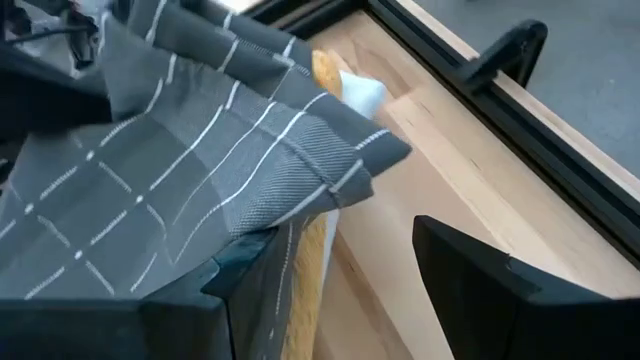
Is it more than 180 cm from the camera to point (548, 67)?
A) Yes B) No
B
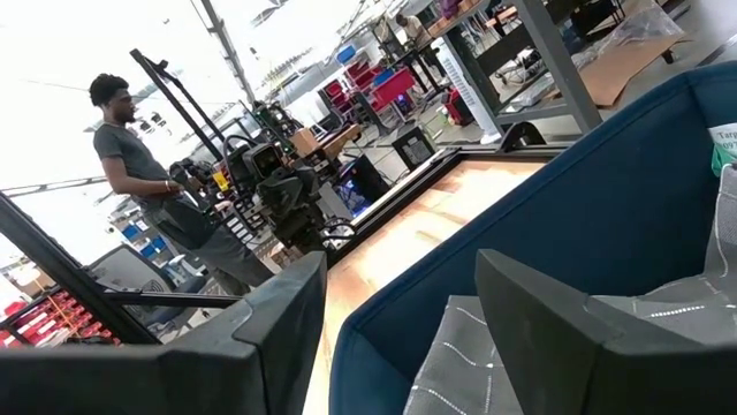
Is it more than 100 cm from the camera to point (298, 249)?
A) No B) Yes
A
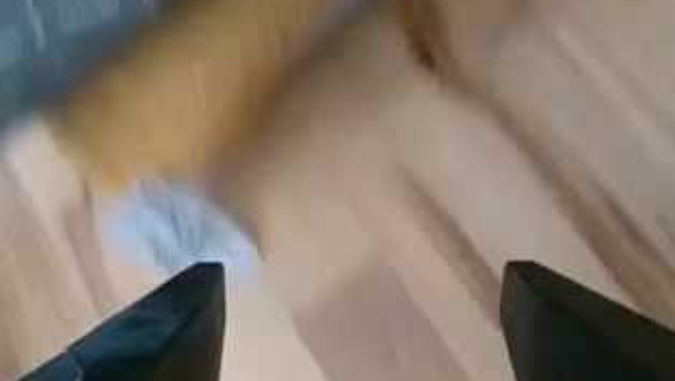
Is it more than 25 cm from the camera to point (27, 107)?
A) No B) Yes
A
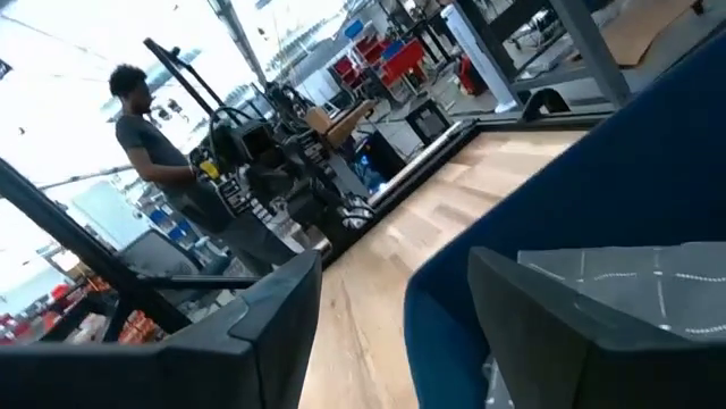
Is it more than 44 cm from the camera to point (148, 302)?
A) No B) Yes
B
